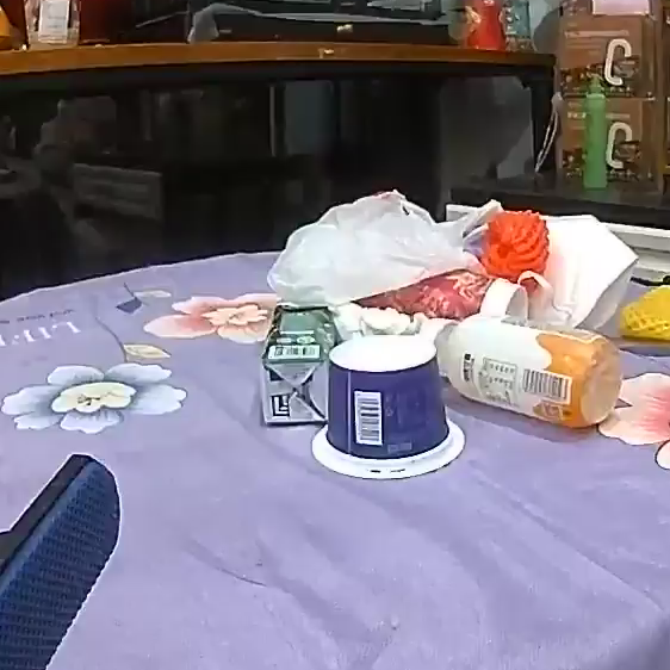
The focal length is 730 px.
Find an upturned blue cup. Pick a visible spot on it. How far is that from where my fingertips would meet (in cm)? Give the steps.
Where the fingertips would meet: pixel (411, 438), depth ≈ 13.1 cm
Upturned blue cup: pixel (388, 409), depth ≈ 40.2 cm
Ahead = object depth - fingertip depth = 40.2 - 13.1 = 27.1 cm
Right of the fingertips ≈ -1.3 cm
Down from the fingertips ≈ 5.5 cm
Straight-line distance = √(ahead² + right² + down²) = √(27.1² + (-1.3)² + 5.5²) = 27.7 cm
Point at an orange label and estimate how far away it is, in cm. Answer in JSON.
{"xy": [537, 373], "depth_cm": 43.9}
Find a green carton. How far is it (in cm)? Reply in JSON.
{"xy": [298, 361], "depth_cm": 45.4}
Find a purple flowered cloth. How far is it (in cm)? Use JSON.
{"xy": [292, 641], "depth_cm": 26.1}
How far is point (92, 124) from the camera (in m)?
2.393
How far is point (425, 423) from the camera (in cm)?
41.2
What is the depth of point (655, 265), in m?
1.069
